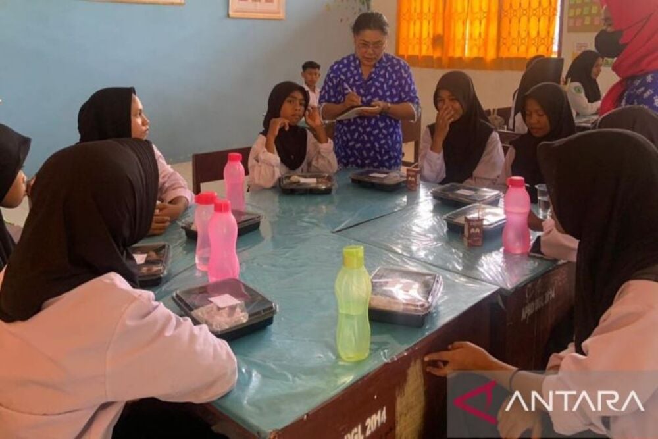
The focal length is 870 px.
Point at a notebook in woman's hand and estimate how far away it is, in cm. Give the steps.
Location: (353, 112)
Opposite edges: (335, 118), (376, 106)
Apparent size = sqrt((376 - 335)^2 + (118 - 106)^2) = 43 px
Real size ≈ 17.9 cm
Distance from the camera = focal length * real size / apparent size = 870 * 17.9 / 43 = 362.2 cm
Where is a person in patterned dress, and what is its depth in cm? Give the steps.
Location: (372, 93)
Opposite edges: (370, 166), (371, 11)
Apparent size = sqrt((371 - 370)^2 + (166 - 11)^2) = 155 px
Real size ≈ 68.0 cm
Distance from the camera = focal length * real size / apparent size = 870 * 68.0 / 155 = 381.7 cm
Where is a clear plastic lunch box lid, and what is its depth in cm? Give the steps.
Location: (225, 305)
Opposite edges: (175, 301), (276, 308)
Apparent size = sqrt((276 - 175)^2 + (308 - 301)^2) = 101 px
Real size ≈ 26.2 cm
Distance from the camera = focal length * real size / apparent size = 870 * 26.2 / 101 = 225.7 cm
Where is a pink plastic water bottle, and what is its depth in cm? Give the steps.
Location: (223, 243)
Opposite edges: (222, 199), (223, 278)
Apparent size = sqrt((223 - 222)^2 + (278 - 199)^2) = 79 px
Real size ≈ 22.7 cm
Distance from the camera = focal length * real size / apparent size = 870 * 22.7 / 79 = 250.0 cm
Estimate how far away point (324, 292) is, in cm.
242.6
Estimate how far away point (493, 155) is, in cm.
372.1
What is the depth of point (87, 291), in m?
1.929
